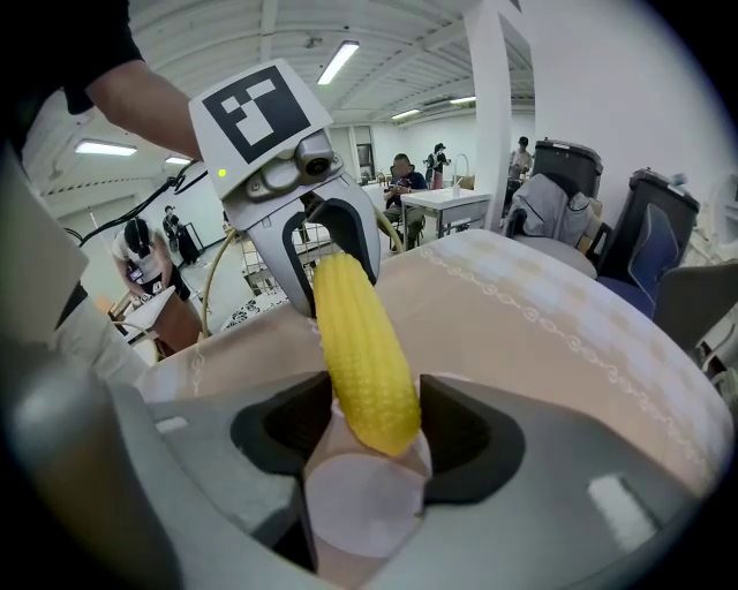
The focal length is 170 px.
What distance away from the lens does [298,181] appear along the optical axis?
11.3 centimetres

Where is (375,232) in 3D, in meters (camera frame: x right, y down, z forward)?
(0.001, -0.054, 0.159)

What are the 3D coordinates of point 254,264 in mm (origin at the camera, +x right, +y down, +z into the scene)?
(-584, -119, 742)

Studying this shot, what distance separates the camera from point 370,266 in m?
0.164

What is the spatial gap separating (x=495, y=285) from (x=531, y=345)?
8.3 cm

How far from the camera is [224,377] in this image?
0.126 metres

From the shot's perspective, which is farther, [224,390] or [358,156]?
[358,156]

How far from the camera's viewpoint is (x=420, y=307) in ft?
0.563

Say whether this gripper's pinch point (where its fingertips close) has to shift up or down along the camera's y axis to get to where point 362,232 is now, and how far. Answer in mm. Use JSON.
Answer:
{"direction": "up", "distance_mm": 105}

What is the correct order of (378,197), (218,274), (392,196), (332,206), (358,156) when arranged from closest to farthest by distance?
(332,206)
(392,196)
(218,274)
(378,197)
(358,156)

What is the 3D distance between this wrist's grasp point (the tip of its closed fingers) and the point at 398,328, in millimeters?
59

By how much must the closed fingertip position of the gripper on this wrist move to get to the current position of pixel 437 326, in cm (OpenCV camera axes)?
(6.4, -1.9, 4.4)

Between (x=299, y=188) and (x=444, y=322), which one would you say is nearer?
(x=299, y=188)

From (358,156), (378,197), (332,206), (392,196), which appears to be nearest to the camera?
(332,206)

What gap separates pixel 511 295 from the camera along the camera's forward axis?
16.3 centimetres

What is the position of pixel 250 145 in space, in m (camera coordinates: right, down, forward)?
(-0.079, -0.091, 0.077)

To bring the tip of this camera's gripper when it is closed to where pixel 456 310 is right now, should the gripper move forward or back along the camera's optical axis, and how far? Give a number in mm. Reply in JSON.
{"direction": "forward", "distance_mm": 54}

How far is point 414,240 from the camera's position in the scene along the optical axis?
2.110 m

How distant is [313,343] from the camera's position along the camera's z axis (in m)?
0.153

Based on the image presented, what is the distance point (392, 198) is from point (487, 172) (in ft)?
4.005

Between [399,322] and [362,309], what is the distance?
0.065 metres

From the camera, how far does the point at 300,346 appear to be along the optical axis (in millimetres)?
152

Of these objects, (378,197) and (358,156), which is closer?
(378,197)

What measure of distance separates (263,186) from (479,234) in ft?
1.092

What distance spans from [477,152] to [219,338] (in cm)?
202.9

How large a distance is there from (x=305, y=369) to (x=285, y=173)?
15.4 centimetres

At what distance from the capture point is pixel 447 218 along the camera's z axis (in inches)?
48.99
